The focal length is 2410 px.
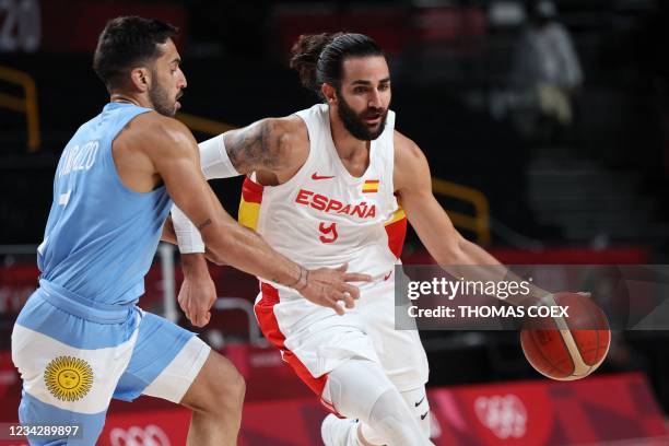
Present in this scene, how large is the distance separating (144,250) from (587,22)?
24312 mm

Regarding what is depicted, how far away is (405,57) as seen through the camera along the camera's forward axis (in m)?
29.0

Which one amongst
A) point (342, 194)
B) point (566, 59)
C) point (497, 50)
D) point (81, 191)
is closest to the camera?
point (81, 191)

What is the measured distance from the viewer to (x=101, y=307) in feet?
29.6

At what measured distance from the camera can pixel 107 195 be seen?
8.83 meters

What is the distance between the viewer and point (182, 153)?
8742 millimetres

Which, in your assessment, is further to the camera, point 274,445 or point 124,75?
point 274,445

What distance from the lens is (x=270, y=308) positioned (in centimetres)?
1095

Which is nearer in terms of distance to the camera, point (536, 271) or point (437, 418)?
point (437, 418)

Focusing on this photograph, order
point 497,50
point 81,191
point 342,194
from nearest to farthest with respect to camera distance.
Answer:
1. point 81,191
2. point 342,194
3. point 497,50

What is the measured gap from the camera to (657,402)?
2222 centimetres

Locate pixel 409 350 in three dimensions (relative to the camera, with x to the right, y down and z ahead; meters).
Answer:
(0.34, 0.58, 10.92)

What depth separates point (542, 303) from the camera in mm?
10664

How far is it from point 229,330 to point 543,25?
32.8 feet

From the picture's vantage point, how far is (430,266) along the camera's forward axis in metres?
18.3

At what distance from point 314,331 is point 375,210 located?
2.02 feet

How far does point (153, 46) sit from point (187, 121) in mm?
12910

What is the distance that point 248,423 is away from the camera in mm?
15195

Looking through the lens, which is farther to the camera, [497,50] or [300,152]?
[497,50]

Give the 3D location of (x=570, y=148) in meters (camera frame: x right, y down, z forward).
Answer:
(2.81, -0.89, 28.78)

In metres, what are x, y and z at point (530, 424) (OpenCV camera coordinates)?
(1.41, 1.45, 17.34)

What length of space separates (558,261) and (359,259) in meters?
9.41

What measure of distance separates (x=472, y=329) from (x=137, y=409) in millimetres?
4496
